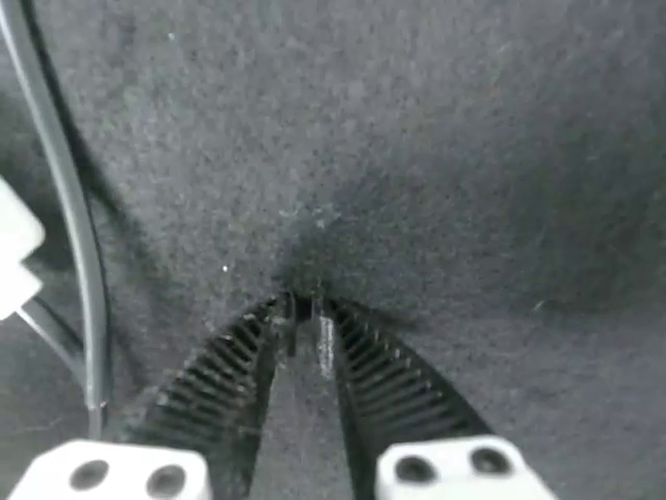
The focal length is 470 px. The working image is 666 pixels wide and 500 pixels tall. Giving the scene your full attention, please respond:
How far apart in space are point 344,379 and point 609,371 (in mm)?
73

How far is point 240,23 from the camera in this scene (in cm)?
8.6

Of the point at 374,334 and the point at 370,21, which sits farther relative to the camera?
the point at 374,334

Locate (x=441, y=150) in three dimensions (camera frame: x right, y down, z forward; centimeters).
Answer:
(2.3, -1.9, 9.5)

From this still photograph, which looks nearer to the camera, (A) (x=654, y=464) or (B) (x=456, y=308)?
(B) (x=456, y=308)

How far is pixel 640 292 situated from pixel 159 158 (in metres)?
0.112

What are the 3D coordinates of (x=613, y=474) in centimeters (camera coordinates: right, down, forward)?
(8.6, 7.0, 14.2)

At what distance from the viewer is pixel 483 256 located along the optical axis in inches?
4.21

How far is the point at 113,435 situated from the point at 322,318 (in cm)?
4.8

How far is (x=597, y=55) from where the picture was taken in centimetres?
8.5

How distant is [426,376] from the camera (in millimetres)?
95

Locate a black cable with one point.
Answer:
(75, 208)

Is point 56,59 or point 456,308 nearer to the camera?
point 56,59

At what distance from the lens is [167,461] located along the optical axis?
71 millimetres

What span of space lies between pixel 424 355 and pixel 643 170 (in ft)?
0.212

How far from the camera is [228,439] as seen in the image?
0.269 feet

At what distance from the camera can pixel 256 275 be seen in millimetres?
112

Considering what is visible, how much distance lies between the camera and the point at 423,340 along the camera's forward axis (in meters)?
0.120
